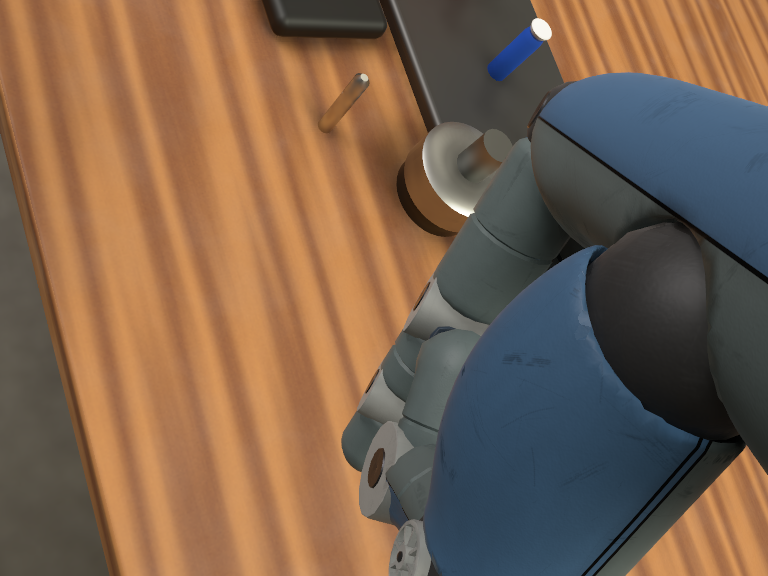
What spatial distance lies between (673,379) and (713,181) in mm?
32

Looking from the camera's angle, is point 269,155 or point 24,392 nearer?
point 269,155

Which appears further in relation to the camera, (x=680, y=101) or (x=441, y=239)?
(x=441, y=239)

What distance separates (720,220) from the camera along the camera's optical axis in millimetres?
104

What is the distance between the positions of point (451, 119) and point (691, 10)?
25.96 inches

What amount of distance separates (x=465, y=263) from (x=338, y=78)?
58.0cm

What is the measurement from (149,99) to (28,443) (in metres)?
0.77

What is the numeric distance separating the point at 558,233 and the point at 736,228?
0.333 ft

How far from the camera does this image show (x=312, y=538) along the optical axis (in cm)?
57.2

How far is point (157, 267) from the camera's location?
22.89 inches

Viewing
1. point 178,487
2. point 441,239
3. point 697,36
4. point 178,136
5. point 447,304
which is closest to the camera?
point 447,304

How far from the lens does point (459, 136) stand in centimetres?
71.3

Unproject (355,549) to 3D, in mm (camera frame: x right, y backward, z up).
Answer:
(-24, -587, -222)

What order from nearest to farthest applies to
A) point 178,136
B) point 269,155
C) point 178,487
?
point 178,487 < point 178,136 < point 269,155

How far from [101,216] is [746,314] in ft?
1.83

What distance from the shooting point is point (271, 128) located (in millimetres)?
682

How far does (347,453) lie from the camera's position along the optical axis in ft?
0.85

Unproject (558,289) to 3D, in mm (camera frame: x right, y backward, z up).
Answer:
(31, -121, 0)

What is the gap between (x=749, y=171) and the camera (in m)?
0.11

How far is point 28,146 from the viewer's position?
561 mm

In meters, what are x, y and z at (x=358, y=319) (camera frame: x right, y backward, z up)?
(-0.024, -0.661, -0.030)

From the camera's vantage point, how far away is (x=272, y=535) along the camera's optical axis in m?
0.56

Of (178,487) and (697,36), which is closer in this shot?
(178,487)
